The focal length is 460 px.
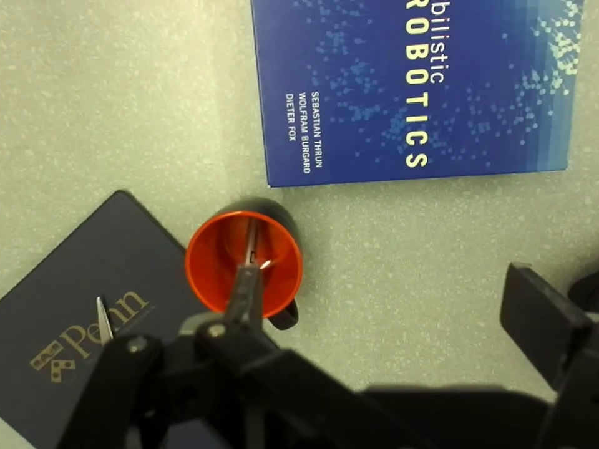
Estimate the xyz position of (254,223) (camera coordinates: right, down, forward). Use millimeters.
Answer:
(-39, -1, 390)

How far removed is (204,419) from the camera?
11.7 centimetres

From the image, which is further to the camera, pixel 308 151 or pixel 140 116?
pixel 140 116

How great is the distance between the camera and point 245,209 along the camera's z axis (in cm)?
33.5

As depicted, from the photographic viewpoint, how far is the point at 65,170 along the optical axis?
1.365 ft

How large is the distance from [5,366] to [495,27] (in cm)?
52.7

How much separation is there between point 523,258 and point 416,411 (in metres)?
0.372

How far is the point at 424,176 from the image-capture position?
36.6 cm

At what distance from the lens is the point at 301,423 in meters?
0.081

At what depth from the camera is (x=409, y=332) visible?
0.443 meters

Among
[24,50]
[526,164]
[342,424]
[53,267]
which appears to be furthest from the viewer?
[53,267]

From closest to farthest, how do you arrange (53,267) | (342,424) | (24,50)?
(342,424) < (24,50) < (53,267)

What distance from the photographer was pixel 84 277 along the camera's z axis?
16.95 inches

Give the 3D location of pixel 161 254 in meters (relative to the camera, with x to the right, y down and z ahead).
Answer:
(-0.129, 0.028, 0.427)

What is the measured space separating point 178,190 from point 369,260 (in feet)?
0.612

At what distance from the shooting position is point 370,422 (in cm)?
7.6

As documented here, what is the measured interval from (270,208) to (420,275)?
0.526ft

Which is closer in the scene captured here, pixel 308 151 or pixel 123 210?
pixel 308 151

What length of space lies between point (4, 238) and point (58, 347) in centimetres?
11.8

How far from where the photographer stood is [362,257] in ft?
1.393

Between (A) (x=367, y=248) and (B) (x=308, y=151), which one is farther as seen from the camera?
(A) (x=367, y=248)

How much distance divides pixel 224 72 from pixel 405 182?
181 millimetres

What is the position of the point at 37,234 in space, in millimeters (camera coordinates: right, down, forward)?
(-252, 10, 436)
